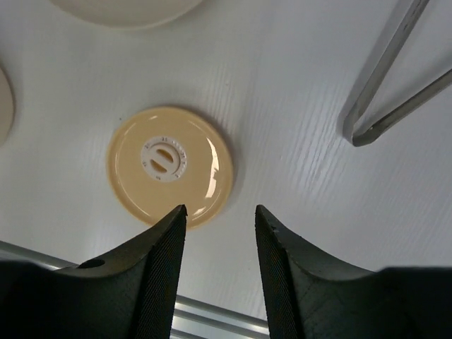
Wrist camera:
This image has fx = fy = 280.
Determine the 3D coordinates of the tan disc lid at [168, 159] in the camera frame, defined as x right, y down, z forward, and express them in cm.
[-5.0, -1.1, 24.3]

